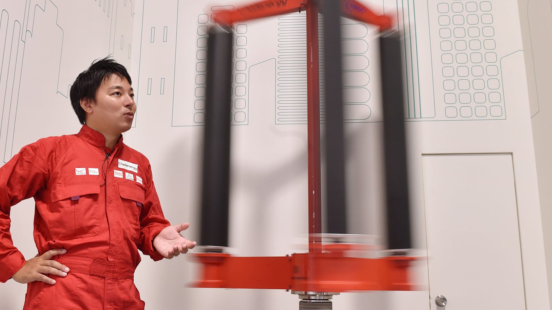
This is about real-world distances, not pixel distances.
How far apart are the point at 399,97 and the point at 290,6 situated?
65 centimetres

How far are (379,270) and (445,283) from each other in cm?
117

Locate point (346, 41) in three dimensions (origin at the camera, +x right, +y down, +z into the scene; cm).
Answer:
(24, -39, 171)

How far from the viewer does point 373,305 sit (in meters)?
2.59

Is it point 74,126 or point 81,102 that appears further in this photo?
point 74,126

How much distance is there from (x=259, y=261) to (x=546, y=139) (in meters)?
1.74

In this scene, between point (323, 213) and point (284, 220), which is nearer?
point (323, 213)

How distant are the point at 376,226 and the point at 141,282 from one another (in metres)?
1.42

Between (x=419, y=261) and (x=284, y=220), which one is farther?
(x=284, y=220)

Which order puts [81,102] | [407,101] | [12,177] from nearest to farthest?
[12,177], [81,102], [407,101]

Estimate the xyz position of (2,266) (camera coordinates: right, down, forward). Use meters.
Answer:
(-0.83, 0.34, 1.46)

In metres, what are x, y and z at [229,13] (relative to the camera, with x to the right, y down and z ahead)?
(-0.22, -0.66, 2.29)

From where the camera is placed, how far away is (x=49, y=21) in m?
2.24

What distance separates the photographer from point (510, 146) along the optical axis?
2726 mm

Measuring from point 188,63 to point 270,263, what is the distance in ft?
5.40

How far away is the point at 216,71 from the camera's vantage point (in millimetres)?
2023

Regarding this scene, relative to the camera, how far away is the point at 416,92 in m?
2.85

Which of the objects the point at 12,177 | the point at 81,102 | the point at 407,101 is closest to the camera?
the point at 12,177

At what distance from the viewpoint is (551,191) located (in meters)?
2.52

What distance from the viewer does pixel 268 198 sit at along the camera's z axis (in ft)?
9.05

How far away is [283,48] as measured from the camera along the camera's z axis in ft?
9.73

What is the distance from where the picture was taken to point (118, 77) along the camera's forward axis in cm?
188

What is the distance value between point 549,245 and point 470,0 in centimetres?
147
